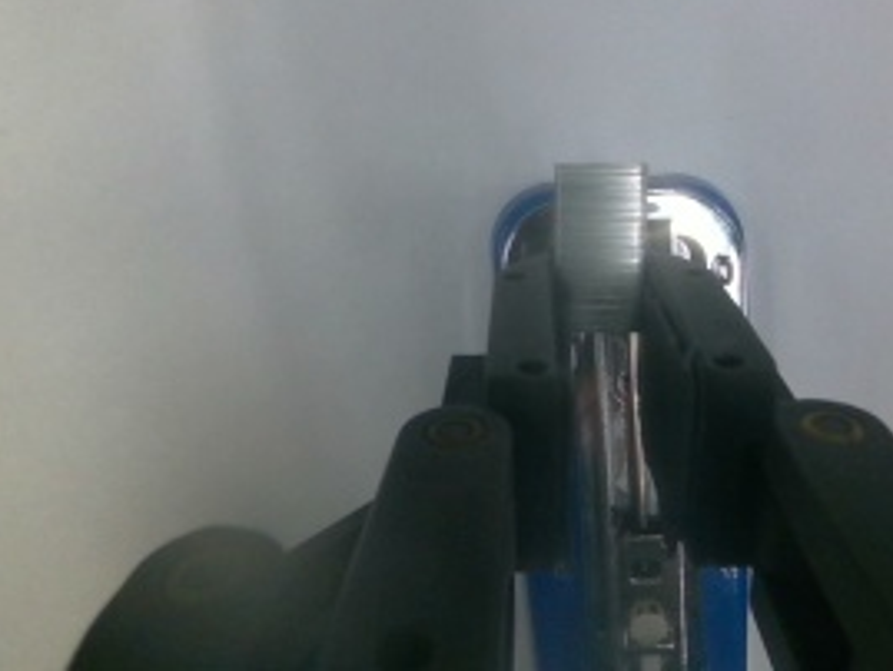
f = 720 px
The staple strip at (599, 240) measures fourteen millimetres across.
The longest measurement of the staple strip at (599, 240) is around twenty-five millimetres.
